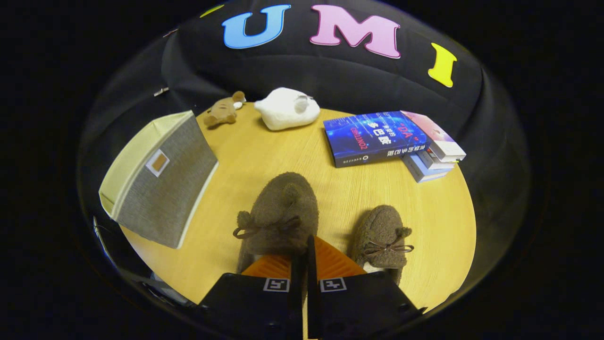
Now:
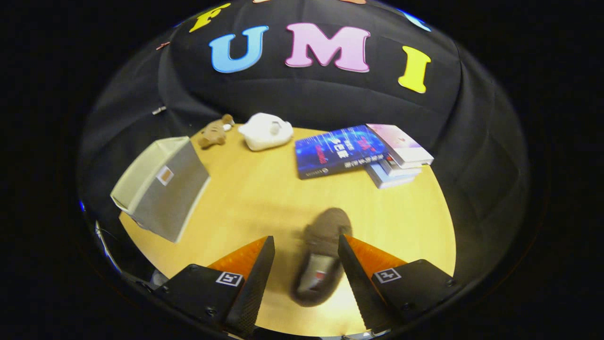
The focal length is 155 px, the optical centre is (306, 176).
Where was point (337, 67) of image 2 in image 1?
[367, 50]
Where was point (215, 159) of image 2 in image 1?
[224, 140]
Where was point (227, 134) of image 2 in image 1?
[238, 112]
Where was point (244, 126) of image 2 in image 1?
[261, 102]
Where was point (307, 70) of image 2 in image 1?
[335, 49]
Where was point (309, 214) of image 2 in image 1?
[349, 210]
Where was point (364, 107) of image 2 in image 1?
[394, 94]
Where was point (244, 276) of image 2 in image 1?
on the gripper
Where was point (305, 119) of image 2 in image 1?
[330, 100]
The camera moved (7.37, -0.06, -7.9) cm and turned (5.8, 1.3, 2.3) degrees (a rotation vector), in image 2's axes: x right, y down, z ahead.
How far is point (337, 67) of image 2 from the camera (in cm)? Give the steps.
In image 1: (367, 50)
Lens distortion: too large to triangulate
Estimated depth ≈ 48.0 cm
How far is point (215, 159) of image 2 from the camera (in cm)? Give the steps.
In image 1: (224, 140)
Lens distortion: too large to triangulate
Estimated depth ≈ 51.5 cm
